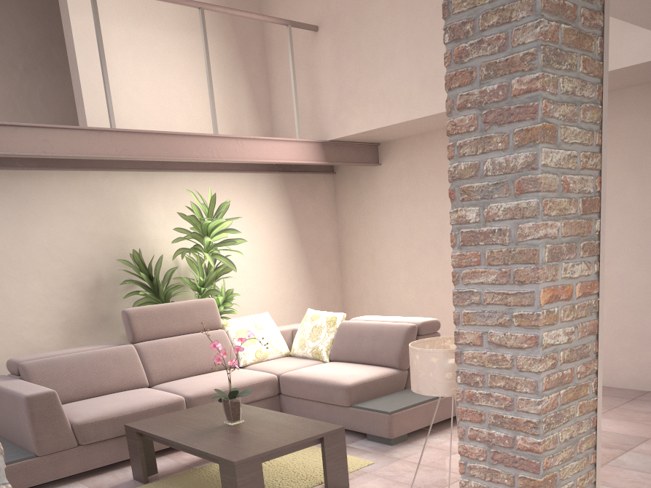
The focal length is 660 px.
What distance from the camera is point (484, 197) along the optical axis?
2488 mm

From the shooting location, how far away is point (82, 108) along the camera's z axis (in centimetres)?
603

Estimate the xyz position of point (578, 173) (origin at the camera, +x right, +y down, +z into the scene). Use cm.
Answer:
(91, -25, 249)

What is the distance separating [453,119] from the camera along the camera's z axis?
2583 millimetres

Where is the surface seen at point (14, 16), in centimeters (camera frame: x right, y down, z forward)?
(-305, -215, 742)

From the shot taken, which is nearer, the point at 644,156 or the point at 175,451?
the point at 175,451

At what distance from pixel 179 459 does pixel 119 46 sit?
12.1ft

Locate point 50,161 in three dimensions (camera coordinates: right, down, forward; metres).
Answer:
(-2.17, -0.61, 5.65)

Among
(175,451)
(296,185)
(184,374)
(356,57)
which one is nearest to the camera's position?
(175,451)

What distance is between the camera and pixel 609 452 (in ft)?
11.9

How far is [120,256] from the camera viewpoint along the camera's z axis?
5960mm

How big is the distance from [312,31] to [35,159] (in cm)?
272

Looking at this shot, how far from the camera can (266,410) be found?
12.9ft

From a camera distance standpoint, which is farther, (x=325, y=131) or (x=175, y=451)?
(x=325, y=131)

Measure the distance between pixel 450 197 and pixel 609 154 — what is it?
3.15 m

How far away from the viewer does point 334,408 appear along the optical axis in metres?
4.48

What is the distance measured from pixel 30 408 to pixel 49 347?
179cm

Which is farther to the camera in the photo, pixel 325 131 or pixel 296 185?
pixel 296 185

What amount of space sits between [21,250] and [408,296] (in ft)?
11.7

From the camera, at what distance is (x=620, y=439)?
3843 mm

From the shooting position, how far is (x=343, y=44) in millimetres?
6386

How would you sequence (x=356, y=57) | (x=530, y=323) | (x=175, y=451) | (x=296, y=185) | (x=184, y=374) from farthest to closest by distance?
1. (x=296, y=185)
2. (x=356, y=57)
3. (x=184, y=374)
4. (x=175, y=451)
5. (x=530, y=323)

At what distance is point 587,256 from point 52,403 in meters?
3.06
